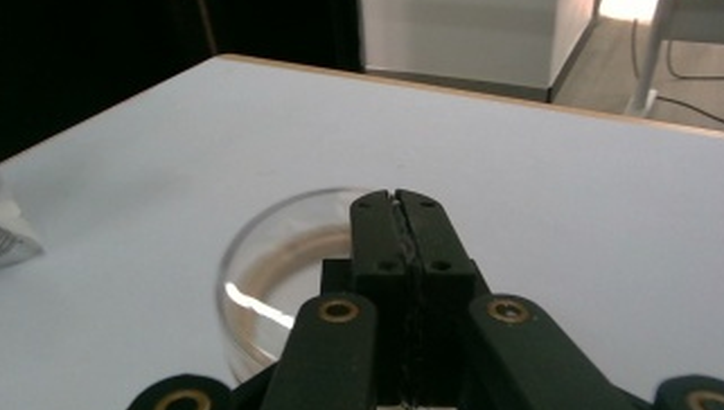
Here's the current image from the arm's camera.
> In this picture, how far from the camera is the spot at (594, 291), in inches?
10.6 in
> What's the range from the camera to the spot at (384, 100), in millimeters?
482 mm
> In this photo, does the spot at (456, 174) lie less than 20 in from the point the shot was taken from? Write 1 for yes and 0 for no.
1
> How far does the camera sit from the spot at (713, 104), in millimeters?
1672 mm
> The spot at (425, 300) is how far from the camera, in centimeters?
8.2 cm
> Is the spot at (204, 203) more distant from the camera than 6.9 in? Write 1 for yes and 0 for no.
1
